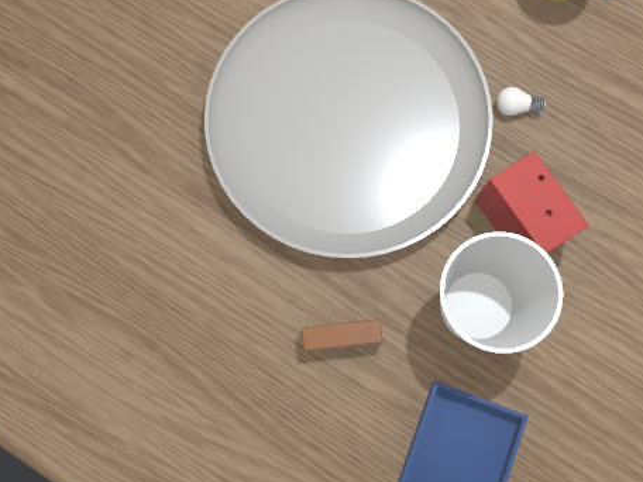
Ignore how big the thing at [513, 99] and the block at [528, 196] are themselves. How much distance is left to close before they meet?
4 centimeters
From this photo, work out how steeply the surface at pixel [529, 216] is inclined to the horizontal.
1°
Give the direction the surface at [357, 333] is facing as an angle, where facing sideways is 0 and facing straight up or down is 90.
90°
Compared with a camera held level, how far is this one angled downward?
78°
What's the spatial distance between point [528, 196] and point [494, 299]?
9 centimeters
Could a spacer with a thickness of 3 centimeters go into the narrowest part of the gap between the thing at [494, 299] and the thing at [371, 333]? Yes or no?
yes
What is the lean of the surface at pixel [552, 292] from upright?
10°
